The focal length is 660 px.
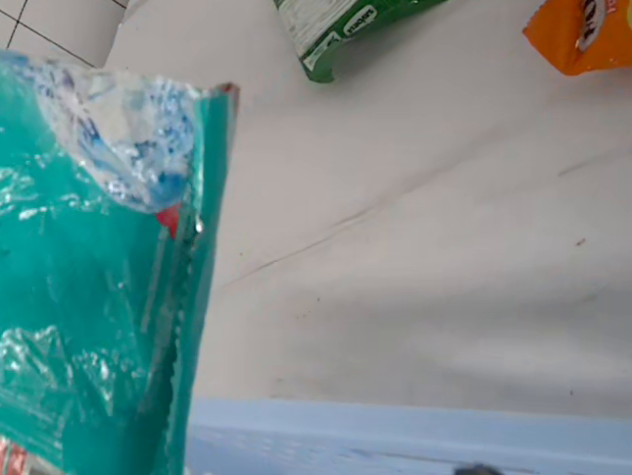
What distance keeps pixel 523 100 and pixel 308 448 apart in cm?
18.3

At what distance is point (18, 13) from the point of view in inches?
25.84

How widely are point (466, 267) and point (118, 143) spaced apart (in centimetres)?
25.4

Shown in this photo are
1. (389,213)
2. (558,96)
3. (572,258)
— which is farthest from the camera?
(389,213)

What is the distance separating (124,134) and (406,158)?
0.29 m

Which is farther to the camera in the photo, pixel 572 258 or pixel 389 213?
pixel 389 213

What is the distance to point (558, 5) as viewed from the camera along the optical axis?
319 millimetres

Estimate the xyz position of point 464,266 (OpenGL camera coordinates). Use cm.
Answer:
(6.3, -1.0, -34.1)

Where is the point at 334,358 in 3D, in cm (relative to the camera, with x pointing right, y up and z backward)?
(0.5, -5.6, -36.9)

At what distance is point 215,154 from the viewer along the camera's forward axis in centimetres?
10.8

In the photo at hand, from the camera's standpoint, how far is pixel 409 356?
0.34 m

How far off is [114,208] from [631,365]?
0.23 meters

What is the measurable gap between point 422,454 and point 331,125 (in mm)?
227

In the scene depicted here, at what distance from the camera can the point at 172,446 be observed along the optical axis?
11.1 cm

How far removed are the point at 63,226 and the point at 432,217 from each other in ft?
0.89

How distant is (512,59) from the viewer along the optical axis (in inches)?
14.16

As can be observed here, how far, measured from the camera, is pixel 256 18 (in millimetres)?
524

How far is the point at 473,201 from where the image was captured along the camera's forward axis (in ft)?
1.14

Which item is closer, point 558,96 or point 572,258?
point 572,258

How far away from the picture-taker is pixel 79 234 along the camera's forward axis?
0.11 meters

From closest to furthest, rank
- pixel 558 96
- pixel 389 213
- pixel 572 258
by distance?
pixel 572 258 < pixel 558 96 < pixel 389 213

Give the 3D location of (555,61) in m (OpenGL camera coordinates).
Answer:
(0.100, 0.075, -0.321)
